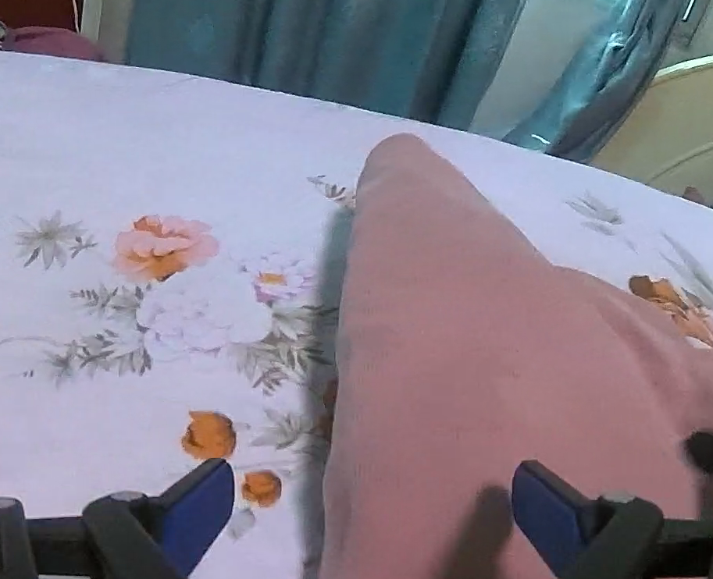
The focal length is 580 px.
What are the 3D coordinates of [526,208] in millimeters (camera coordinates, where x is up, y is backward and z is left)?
(63, -428, -129)

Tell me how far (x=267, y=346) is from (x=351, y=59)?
1106 mm

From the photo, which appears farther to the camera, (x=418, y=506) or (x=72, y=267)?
(x=72, y=267)

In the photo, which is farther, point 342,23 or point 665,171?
point 665,171

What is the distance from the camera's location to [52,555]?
0.083 metres

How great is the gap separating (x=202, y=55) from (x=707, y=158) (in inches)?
50.62

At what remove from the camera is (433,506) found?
0.490 feet

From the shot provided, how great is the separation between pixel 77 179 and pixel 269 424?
20.8 centimetres

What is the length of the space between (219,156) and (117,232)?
0.112 meters

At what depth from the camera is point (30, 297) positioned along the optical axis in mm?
237

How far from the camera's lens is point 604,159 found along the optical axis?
1.338 metres

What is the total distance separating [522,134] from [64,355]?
127.4 centimetres

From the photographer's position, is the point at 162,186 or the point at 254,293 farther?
the point at 162,186

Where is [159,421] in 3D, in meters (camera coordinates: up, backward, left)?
(-0.049, -0.207, 0.075)

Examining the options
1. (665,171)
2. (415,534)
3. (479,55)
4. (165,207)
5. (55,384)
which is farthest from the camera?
(665,171)

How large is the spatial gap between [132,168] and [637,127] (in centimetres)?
130.2

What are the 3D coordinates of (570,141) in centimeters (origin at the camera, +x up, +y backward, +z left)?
(35.1, -126.3, -49.4)

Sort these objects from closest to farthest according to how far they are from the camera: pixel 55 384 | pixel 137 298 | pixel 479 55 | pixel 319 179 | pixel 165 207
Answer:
pixel 55 384 < pixel 137 298 < pixel 165 207 < pixel 319 179 < pixel 479 55

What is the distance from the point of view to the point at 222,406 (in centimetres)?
22.1

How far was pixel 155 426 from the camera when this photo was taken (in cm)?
20.4

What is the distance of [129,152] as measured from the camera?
358 millimetres

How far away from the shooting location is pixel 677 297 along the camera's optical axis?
1.290ft

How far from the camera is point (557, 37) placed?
48.23 inches
